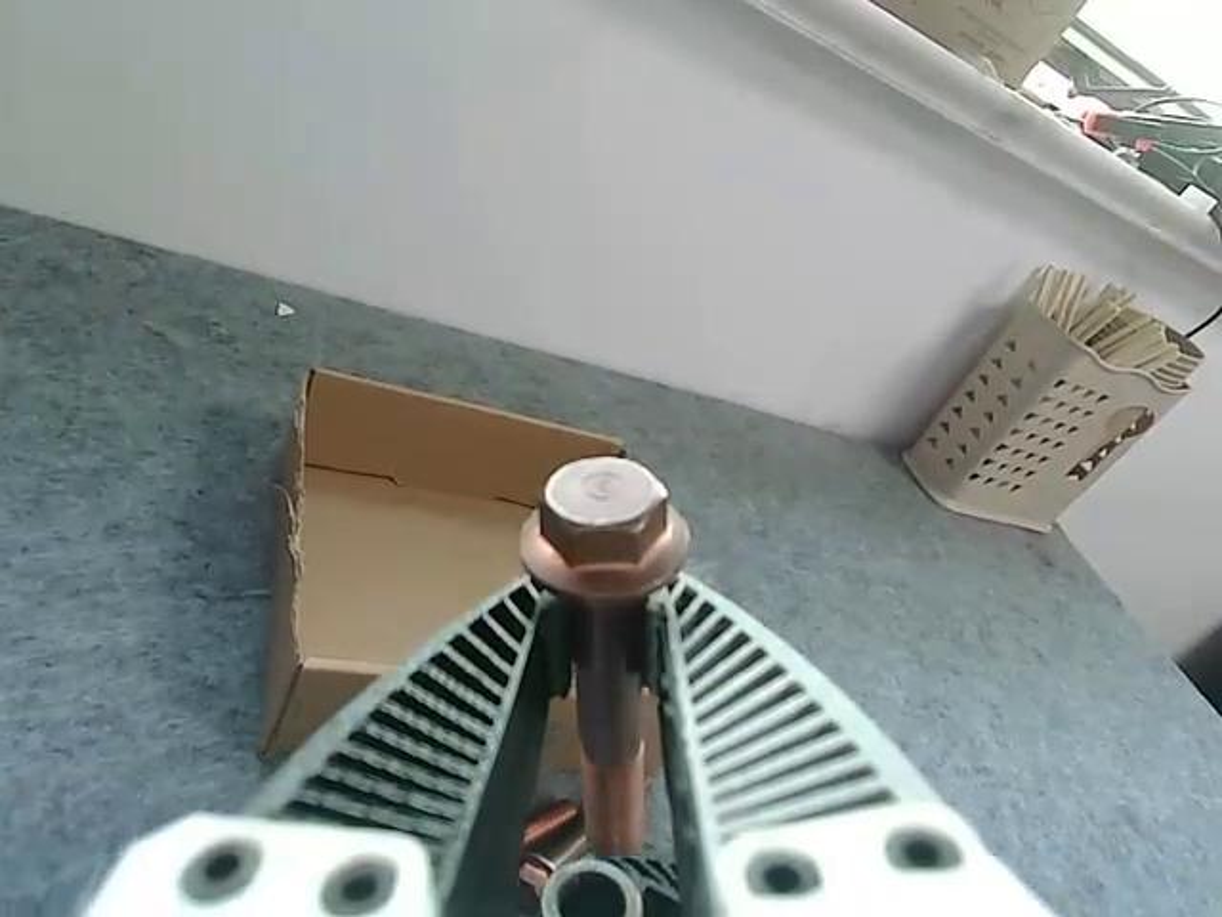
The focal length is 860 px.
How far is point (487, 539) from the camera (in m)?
0.41
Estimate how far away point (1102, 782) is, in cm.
50.1
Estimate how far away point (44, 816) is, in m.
0.24
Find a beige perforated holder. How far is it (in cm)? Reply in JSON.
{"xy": [1041, 419], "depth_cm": 63.8}
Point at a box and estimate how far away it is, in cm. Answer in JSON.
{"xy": [409, 488], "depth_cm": 41.0}
